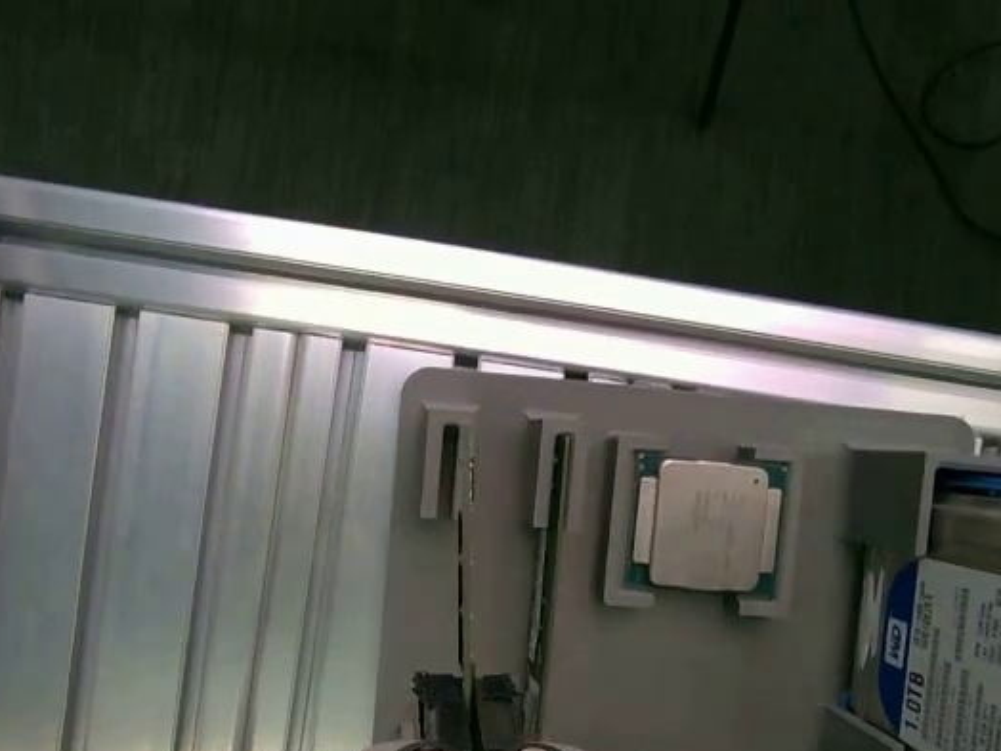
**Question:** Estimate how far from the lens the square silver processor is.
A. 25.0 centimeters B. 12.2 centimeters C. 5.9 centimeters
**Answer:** A. 25.0 centimeters

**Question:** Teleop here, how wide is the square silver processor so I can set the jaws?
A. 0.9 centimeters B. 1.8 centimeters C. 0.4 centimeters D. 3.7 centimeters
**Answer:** D. 3.7 centimeters

